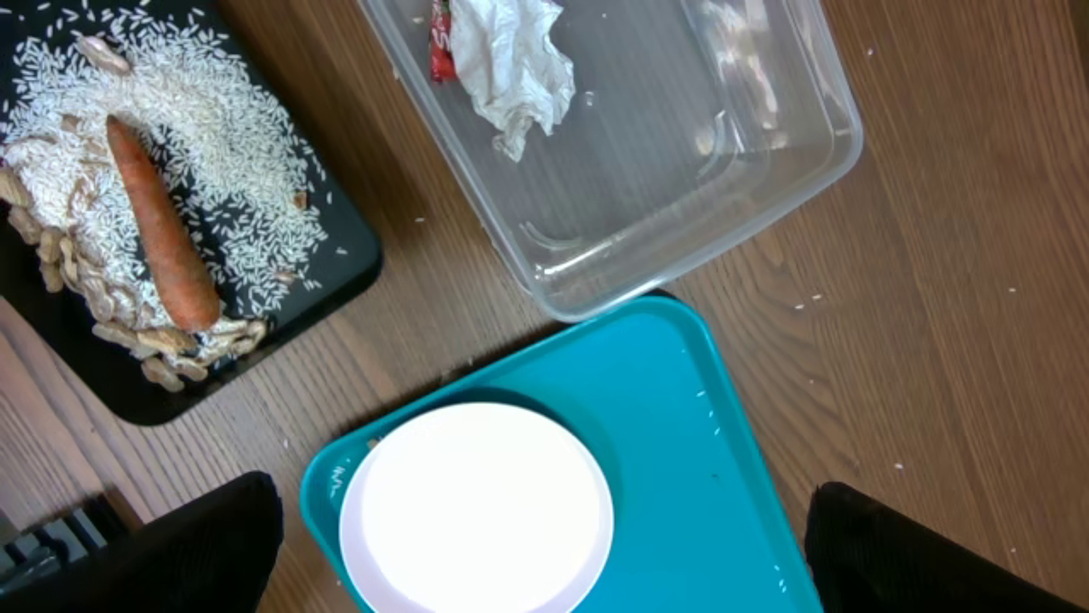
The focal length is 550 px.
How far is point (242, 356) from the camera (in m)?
0.351
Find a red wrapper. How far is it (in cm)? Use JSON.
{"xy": [444, 74], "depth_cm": 32.1}
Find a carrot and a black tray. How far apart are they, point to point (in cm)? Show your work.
Carrot: at (179, 273), depth ≈ 31.1 cm
Black tray: at (145, 406), depth ≈ 33.7 cm
Offset across the image ≈ 8.9 cm
Depth offset = 33.7 - 31.1 = 2.6 cm
Total distance = √(offset across the image² + depth offset²) = √(8.9² + 2.6²) = 9.3 cm
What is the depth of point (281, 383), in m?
0.360
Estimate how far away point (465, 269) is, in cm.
36.2
